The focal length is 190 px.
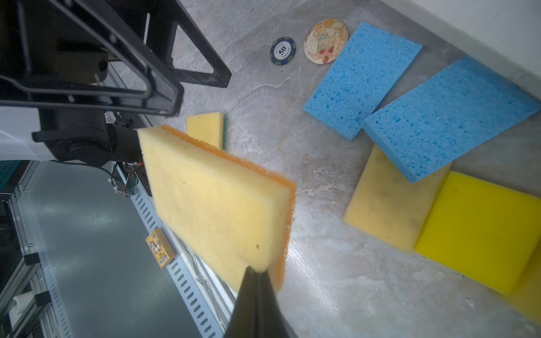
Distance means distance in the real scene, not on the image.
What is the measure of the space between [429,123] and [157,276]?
0.453 m

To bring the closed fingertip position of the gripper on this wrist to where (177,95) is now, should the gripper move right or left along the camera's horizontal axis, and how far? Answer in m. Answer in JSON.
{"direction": "left", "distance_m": 0.036}

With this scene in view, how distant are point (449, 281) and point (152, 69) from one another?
31.4 centimetres

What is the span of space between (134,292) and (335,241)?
388 mm

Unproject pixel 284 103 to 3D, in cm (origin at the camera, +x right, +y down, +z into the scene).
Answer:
(4.2, -9.2, 28.3)

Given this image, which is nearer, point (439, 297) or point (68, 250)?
point (439, 297)

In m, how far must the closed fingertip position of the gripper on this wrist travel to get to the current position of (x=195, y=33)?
0.176

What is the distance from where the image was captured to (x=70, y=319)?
1.458 feet

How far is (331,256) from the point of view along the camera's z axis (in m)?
0.244

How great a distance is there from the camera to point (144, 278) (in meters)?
0.364

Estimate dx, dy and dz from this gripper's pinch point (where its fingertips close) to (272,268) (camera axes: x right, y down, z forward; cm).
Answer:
(0.8, -0.9, -1.0)

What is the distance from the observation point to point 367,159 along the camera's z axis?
235 millimetres

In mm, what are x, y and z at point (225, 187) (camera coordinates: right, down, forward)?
(-13, 7, 81)

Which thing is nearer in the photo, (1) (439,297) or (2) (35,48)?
(2) (35,48)

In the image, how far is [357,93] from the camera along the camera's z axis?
0.761ft

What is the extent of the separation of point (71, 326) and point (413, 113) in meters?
0.758

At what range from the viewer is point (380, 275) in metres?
0.222

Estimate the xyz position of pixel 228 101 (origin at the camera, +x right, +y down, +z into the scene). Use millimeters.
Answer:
(-47, -107, 321)

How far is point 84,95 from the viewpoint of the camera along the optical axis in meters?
0.088

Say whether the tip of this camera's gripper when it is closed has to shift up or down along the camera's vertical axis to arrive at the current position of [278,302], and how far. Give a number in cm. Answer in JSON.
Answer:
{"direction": "down", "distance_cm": 12.6}

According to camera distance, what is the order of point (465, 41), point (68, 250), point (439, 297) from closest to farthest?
1. point (465, 41)
2. point (439, 297)
3. point (68, 250)

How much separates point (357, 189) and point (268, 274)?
0.580ft

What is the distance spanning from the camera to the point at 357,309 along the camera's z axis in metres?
0.229

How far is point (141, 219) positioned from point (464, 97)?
0.498m

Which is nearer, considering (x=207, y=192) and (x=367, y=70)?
(x=207, y=192)

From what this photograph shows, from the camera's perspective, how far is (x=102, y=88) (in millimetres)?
88

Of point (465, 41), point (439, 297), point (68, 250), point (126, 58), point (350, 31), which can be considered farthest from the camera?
point (68, 250)
